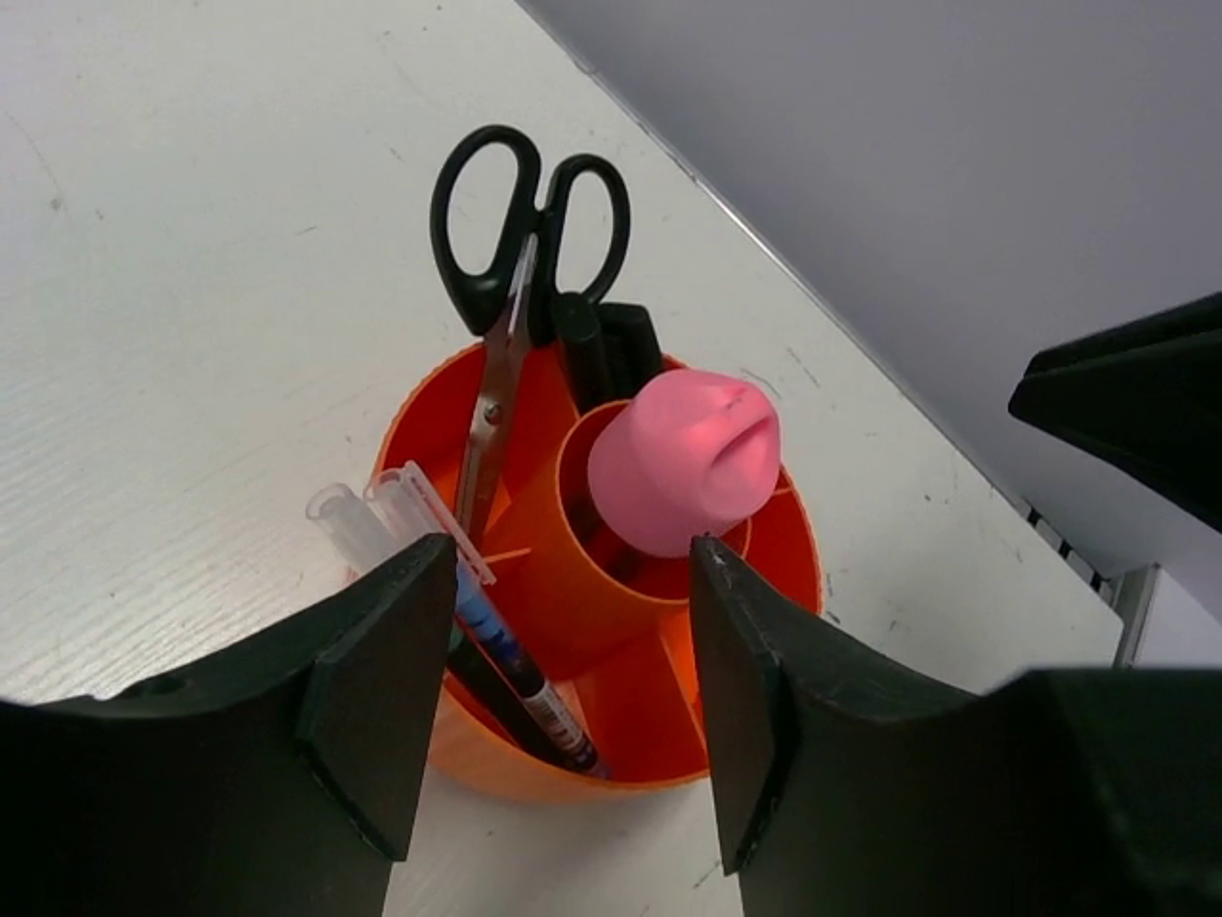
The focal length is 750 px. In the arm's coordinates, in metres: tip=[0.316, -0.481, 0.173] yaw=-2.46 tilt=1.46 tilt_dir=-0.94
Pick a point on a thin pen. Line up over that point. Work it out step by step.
Thin pen: at (512, 673)
Where the gripper would land: (466, 652)
Offset right in the picture ≈ 0.016 m
Offset up in the picture ≈ -0.001 m
Picture right, in the arm's axes = (cos(yaw), sin(yaw)) = (cos(-2.46), sin(-2.46)) = (-0.777, -0.630)
Picture up, in the arm's axes = (-sin(yaw), cos(yaw)) = (0.630, -0.777)
Move = offset right × picture right + offset up × picture up = 0.016 × (-0.777, -0.630) + (-0.001) × (0.630, -0.777) = (-0.013, -0.009) m
Goal = tip + move = (0.316, -0.481) + (-0.013, -0.009) = (0.303, -0.490) m
Distance to move = √((-0.013)² + (-0.009)²) = 0.016 m
Lined up before the move (within 0.02 m)? 0.016 < 0.02, so yes
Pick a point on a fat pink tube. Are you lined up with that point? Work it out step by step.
Fat pink tube: at (684, 459)
Where the gripper would land: (466, 652)
Offset right in the picture ≈ 0.026 m
Offset up in the picture ≈ 0.028 m
Picture right, in the arm's axes = (cos(yaw), sin(yaw)) = (cos(-2.46), sin(-2.46)) = (-0.777, -0.630)
Picture up, in the arm's axes = (-sin(yaw), cos(yaw)) = (0.630, -0.777)
Move = offset right × picture right + offset up × picture up = 0.026 × (-0.777, -0.630) + 0.028 × (0.630, -0.777) = (-0.003, -0.038) m
Goal = tip + move = (0.316, -0.481) + (-0.003, -0.038) = (0.313, -0.519) m
Distance to move = √((-0.003)² + (-0.038)²) = 0.038 m
Lined up (within 0.02 m)? 0.038 ≥ 0.02, so no
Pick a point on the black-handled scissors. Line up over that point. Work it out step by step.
Black-handled scissors: at (526, 211)
Where the gripper would land: (466, 652)
Offset right in the picture ≈ -0.009 m (measured parallel to the ground, though from here the point appears right of the landing spot)
Offset up in the picture ≈ 0.123 m
Picture right, in the arm's axes = (cos(yaw), sin(yaw)) = (cos(-2.46), sin(-2.46)) = (-0.777, -0.630)
Picture up, in the arm's axes = (-sin(yaw), cos(yaw)) = (0.630, -0.777)
Move = offset right × picture right + offset up × picture up = -0.009 × (-0.777, -0.630) + 0.123 × (0.630, -0.777) = (0.084, -0.090) m
Goal = tip + move = (0.316, -0.481) + (0.084, -0.090) = (0.400, -0.571) m
Distance to move = √(0.084² + (-0.090)²) = 0.123 m
Lined up before the move (within 0.02 m)? 0.123 ≥ 0.02, so no
